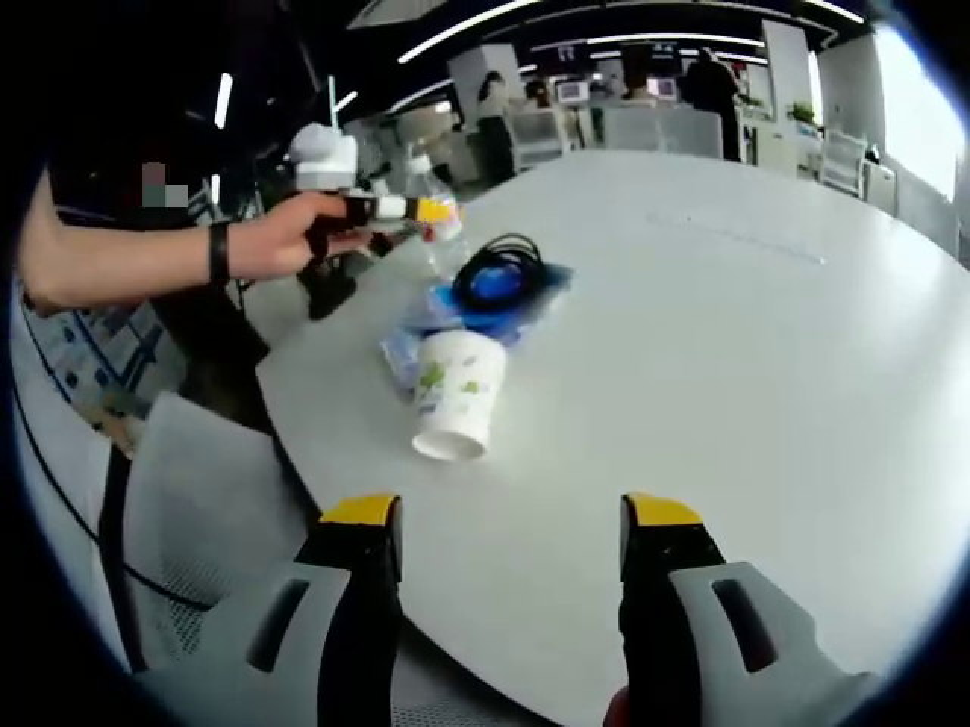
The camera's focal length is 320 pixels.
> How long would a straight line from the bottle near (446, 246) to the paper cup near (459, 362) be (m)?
approx 0.233 m
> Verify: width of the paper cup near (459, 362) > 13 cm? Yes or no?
No.
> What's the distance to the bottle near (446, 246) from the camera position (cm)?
Maybe 40.3 cm.
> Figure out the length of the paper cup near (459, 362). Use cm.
It's 10.1 cm long.
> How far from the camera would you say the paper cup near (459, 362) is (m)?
Estimated at 0.228 m.
